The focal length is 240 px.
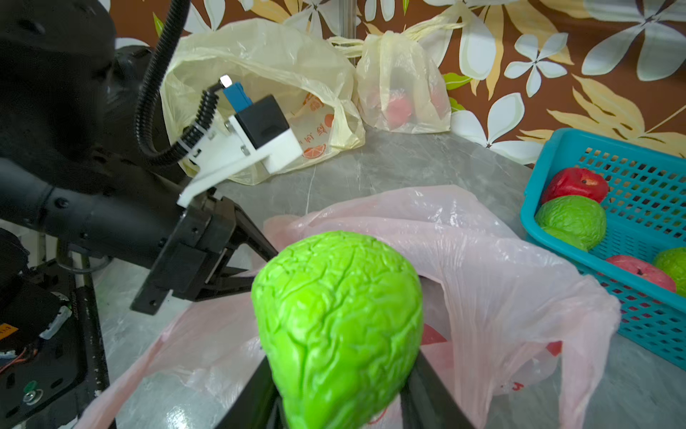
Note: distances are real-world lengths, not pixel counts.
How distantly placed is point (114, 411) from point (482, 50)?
67.6 cm

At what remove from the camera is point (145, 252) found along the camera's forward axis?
5.93 inches

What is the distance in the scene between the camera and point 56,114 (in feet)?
0.335

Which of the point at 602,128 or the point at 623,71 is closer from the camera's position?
the point at 623,71

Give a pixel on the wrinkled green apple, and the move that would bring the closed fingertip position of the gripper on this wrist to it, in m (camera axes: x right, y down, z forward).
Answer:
(337, 323), offset (-0.002, -0.023, -0.029)

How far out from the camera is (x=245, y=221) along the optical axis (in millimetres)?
192

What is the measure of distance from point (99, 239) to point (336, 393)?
0.163 m

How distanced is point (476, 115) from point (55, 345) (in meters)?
0.784

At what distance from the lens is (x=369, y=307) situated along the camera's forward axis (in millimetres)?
70

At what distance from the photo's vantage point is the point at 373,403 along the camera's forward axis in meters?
0.065

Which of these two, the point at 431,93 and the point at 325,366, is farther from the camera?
the point at 431,93

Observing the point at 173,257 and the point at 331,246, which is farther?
the point at 173,257

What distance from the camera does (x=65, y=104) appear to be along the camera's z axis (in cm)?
10.2

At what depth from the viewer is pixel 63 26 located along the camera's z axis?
0.093 metres

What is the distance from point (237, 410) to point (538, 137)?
629 millimetres

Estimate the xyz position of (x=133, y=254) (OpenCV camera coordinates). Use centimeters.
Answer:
(-13.0, 2.4, 15.0)

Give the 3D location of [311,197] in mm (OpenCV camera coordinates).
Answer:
(-54, -29, 444)

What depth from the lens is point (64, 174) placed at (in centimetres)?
12.7
